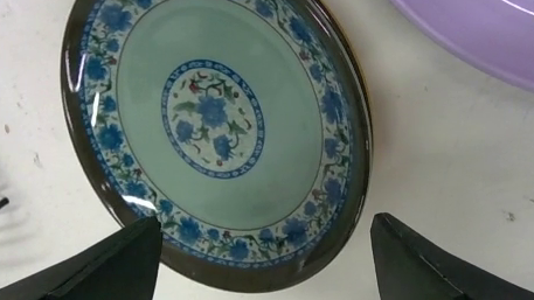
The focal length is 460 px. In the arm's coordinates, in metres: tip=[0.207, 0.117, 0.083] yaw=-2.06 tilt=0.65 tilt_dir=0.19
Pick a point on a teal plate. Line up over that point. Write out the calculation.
Teal plate: at (215, 100)
Spot straight below the gripper: (313, 178)
Gap right in the image ≈ -0.045 m
Gap up in the image ≈ 0.027 m
Image right, in the arm's axes = (cos(yaw), sin(yaw)) = (cos(-2.06), sin(-2.06)) = (-0.470, -0.883)
Image up, in the arm's axes = (-sin(yaw), cos(yaw)) = (0.883, -0.470)
Move = gap right × image right + gap up × image up = -0.045 × (-0.470, -0.883) + 0.027 × (0.883, -0.470) = (0.045, 0.027) m
Goal = tip + move = (0.207, 0.117) + (0.045, 0.027) = (0.252, 0.144) m
Length of the move = √(0.045² + 0.027²) = 0.052 m
Lined up before moving (within 0.02 m)? 0.052 ≥ 0.02, so no
